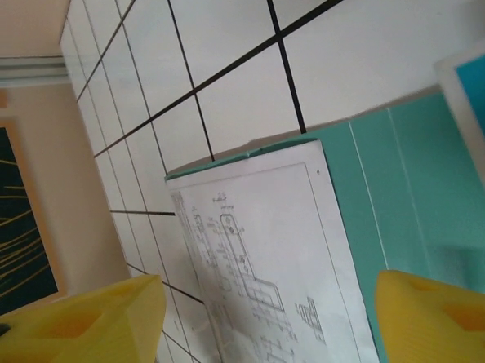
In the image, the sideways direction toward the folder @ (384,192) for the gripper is right.
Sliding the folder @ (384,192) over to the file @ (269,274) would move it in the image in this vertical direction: down.
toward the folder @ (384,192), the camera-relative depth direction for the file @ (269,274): closer
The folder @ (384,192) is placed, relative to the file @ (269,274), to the right in this shot.
